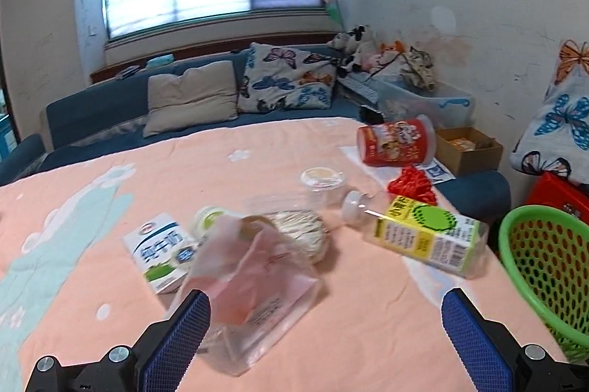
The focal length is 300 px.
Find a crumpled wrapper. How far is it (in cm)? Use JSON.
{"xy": [301, 234], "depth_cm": 27.9}
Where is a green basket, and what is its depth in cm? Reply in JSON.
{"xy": [562, 273], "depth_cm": 40.4}
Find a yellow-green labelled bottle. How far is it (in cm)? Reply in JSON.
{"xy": [426, 236], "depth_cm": 28.7}
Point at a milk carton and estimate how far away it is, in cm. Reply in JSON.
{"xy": [161, 251], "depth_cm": 26.0}
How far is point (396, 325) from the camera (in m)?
0.25
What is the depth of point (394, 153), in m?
0.46
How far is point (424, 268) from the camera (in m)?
0.30
